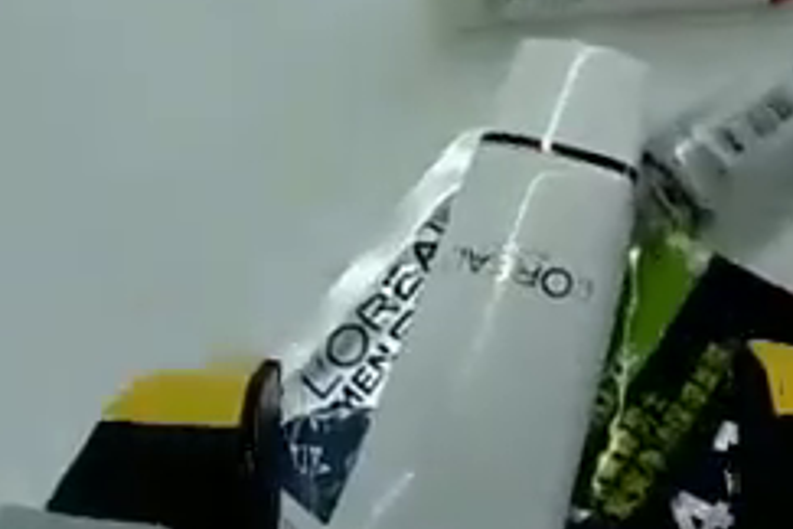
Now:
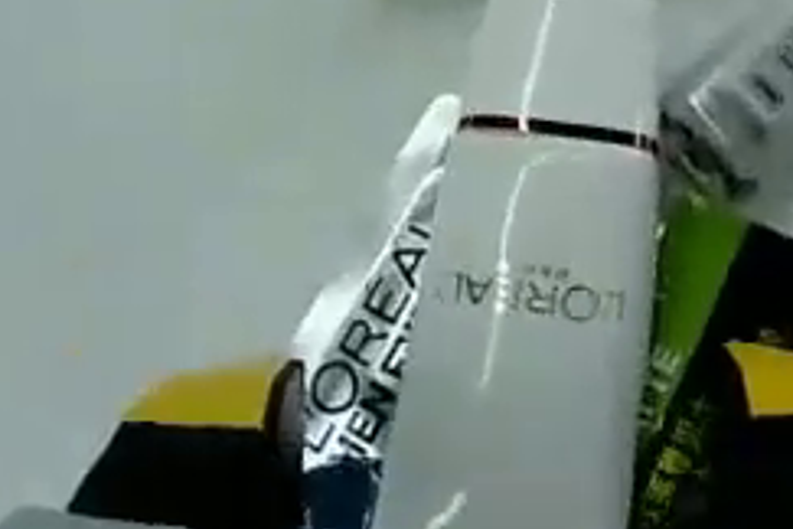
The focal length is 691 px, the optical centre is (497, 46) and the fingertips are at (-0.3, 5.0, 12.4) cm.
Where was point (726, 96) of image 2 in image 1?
[701, 147]
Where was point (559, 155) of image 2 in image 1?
[562, 171]
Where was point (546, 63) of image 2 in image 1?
[554, 103]
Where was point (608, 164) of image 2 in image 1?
[598, 183]
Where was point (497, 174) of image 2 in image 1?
[513, 180]
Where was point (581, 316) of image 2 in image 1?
[557, 292]
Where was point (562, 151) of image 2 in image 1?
[565, 169]
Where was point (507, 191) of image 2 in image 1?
[521, 192]
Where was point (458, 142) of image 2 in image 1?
[481, 157]
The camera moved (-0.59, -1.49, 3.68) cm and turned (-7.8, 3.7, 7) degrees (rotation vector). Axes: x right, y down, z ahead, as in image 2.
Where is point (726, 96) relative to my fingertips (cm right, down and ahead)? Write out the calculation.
Match in image 1: (701, 147)
Lens distortion: small
Corrected for the turn = (701, 147) rotated by (7.8, -3.7, -7) degrees = (657, 29)
Parallax in x = 657 − 726 = -69 px
Pixels from centre = 657 − 497 = 160 px
Depth = (focal length × move right − pixels from centre × move ahead) ÷ parallax = (691 × (-0.59) − 160 × 3.68) ÷ (-69) = (-407.69 − 588.8) ÷ (-69) = -996.49 ÷ (-69) = 14.4 cm
Right of the camera ≈ 5.0 cm
Down from the camera ≈ 1.1 cm
Offset = (right, down, depth) − fingertips = (5.0, 1.1, 14.4) − (-0.3, 5.0, 12.4) = (5.3, -3.9, 2.0) cm
Would the fingertips close on that exact spot? no
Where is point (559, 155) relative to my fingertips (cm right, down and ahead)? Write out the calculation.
Match in image 1: (562, 171)
Lens distortion: small
Corrected for the turn = (562, 171) rotated by (7.8, -3.7, -7) degrees = (525, 70)
Parallax in y = 70 − 155 = -85 px
Pixels from centre = 70 − 46 = 24 px
Depth = (focal length × move down − pixels from centre × move ahead) ÷ parallax = (691 × (-1.49) − 24 × 3.68) ÷ (-85) = (-1029.59 − 88.32) ÷ (-85) = -1117.91 ÷ (-85) = 13.2 cm
Right of the camera = (x − centre x) × depth ÷ focal length = (559 − 497) × 13.2 ÷ 691 = 1.2 cm
Down from the camera = (y − centre y) × depth ÷ focal length = (155 − 46) × 13.2 ÷ 691 = 2.1 cm
Offset = (right, down, depth) − fingertips = (1.2, 2.1, 13.2) − (-0.3, 5.0, 12.4) = (1.5, -2.9, 0.8) cm
Would the fingertips close on that exact spot? no
